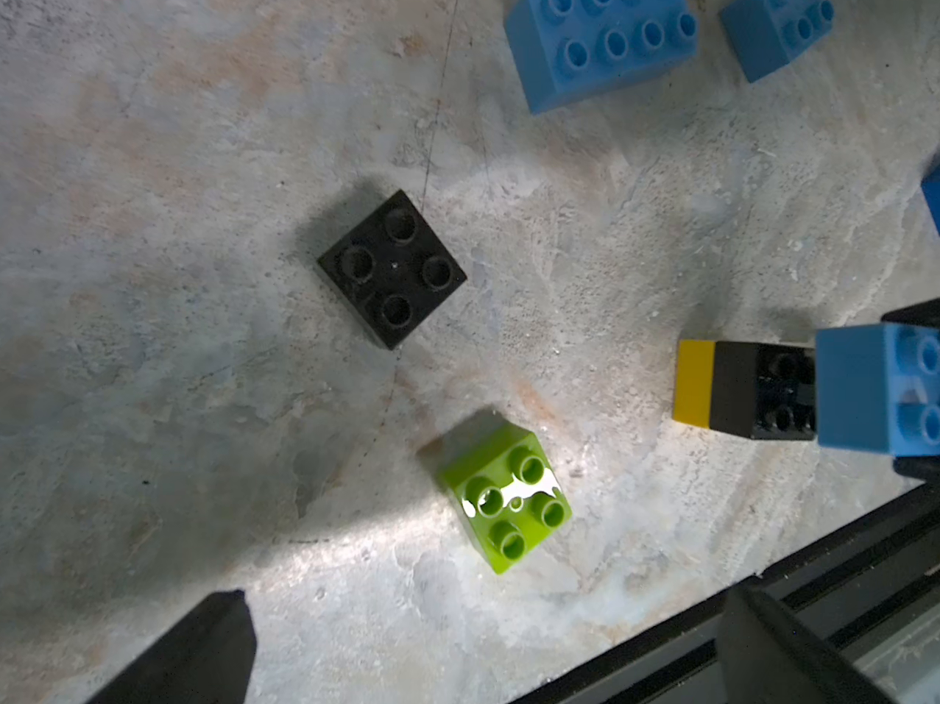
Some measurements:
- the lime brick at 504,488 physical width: 1.2 inches
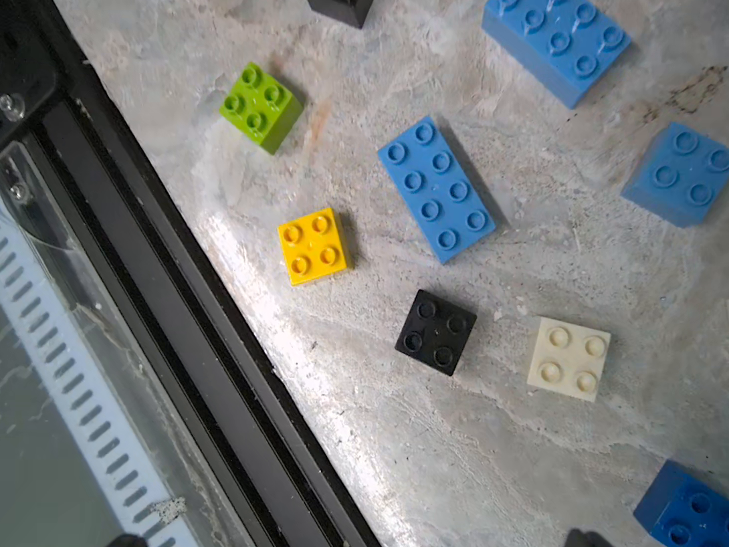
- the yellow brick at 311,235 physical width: 1.2 inches
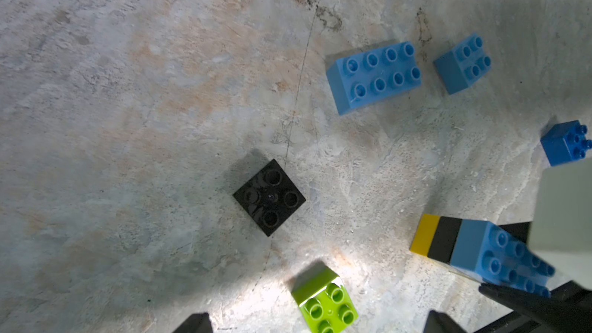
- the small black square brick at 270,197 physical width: 1.2 inches
